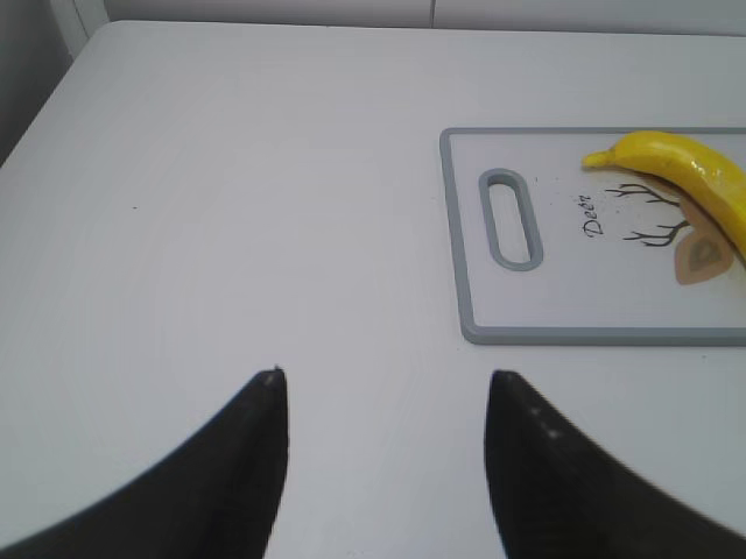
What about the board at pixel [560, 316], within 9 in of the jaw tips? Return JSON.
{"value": false}

